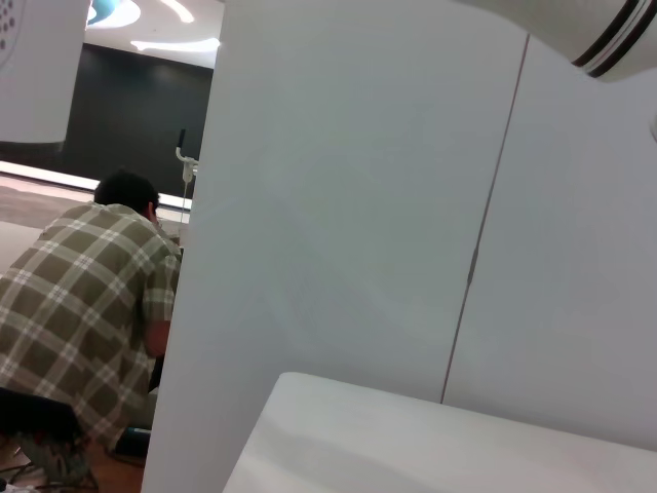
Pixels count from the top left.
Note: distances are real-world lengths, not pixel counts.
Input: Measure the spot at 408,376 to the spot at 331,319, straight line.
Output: Close to 117 mm.
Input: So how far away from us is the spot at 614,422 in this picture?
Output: Depth: 763 mm.
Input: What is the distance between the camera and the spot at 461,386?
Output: Approximately 763 mm.
